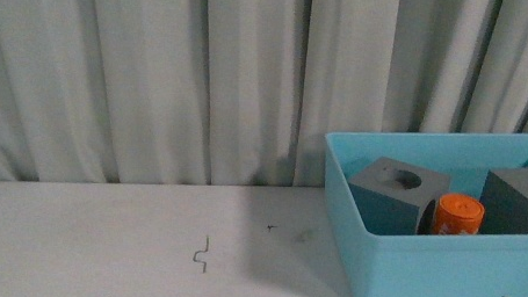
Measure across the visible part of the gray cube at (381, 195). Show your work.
True size ≈ 9.2 cm
Endpoints: (349, 186), (433, 210)
Size in the image = √((433 - 349)² + (210 - 186)²) = 87 px
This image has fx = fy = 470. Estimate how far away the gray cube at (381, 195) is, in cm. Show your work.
Distance = focal length · true size / size in the image = 470 · 9.2 / 87 = 49.7 cm
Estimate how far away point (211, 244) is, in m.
0.563
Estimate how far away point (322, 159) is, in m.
0.652
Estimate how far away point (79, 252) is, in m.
0.547
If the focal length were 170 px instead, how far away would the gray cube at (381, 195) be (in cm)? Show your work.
Distance = focal length · true size / size in the image = 170 · 9.2 / 87 = 18.0 cm
